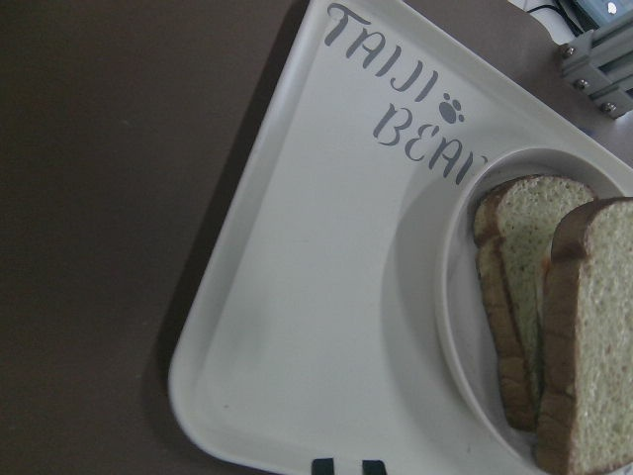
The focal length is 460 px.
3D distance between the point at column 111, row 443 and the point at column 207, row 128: 14.5 centimeters
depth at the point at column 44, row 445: 17.4 centimeters
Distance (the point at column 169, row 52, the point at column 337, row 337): 16.2 centimeters
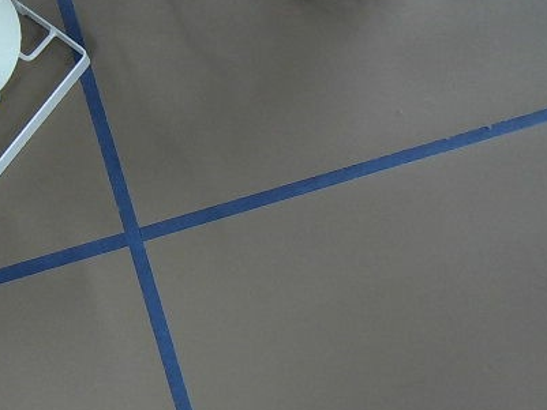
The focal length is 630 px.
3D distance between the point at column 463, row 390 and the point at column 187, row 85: 28.9 centimeters
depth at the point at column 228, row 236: 44.0 centimeters
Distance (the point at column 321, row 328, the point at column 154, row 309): 11.4 centimeters
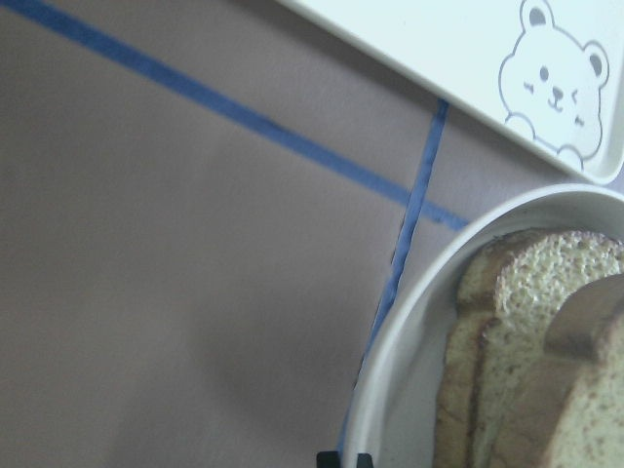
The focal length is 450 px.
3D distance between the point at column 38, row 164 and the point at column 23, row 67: 4.1 centimeters
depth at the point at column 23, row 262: 19.2 centimeters
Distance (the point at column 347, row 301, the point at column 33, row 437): 16.1 centimeters
